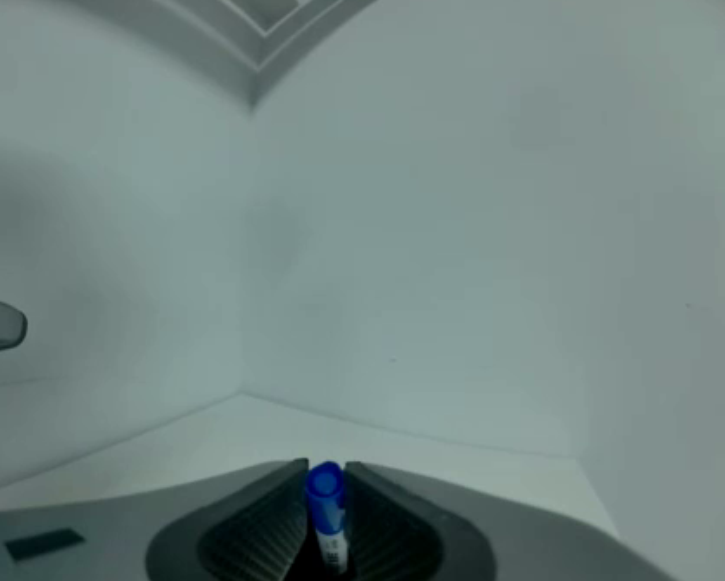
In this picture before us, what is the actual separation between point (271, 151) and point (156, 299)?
46.4cm

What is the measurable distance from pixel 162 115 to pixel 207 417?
2.240 ft

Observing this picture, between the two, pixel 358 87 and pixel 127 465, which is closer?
pixel 127 465

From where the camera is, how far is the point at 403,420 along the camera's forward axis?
19.55 inches

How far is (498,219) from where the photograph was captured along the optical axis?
457mm

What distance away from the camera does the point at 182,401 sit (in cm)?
48.0

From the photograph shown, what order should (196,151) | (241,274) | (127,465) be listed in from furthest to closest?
1. (241,274)
2. (196,151)
3. (127,465)

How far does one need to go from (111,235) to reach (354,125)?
1.788 ft

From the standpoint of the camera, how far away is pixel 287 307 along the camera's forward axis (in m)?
0.60

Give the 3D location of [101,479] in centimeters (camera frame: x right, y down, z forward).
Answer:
(-39.3, 27.6, 21.6)

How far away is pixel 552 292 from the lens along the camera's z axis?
0.42m

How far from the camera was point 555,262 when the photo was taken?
42.1cm

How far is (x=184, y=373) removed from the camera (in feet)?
1.61

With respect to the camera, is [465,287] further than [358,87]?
No

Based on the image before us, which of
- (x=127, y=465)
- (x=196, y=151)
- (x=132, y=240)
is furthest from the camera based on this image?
(x=196, y=151)

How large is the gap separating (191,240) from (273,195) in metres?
0.23

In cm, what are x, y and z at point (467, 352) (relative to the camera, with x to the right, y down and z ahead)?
(19.6, 11.1, 46.5)

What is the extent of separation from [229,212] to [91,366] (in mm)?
481

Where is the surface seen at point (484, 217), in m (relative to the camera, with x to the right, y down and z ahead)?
(0.223, -0.136, 0.466)

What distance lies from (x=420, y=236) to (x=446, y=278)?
9.3 cm

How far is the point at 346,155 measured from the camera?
1.848 ft

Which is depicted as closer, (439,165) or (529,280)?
(529,280)

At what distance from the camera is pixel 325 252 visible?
57.1cm
